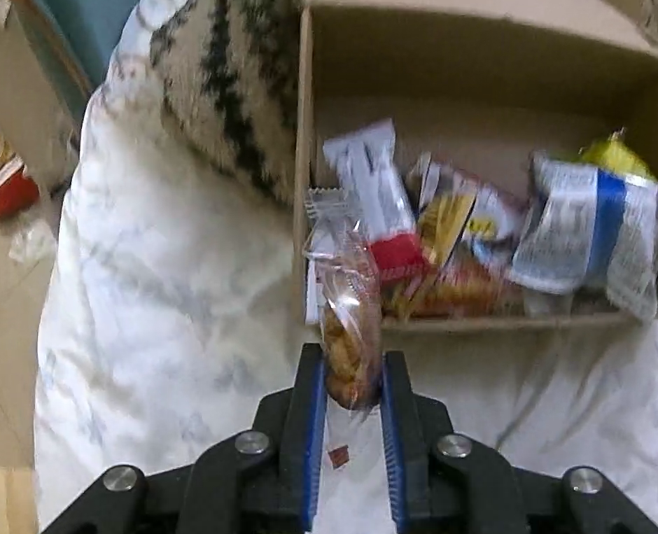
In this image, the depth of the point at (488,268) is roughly 24cm.
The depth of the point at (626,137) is 30cm.
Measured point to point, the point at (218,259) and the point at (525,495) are 28cm apart.
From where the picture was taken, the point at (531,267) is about 22cm away.
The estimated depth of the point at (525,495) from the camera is 7cm.
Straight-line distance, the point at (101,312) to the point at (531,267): 29cm.
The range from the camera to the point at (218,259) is 31cm.
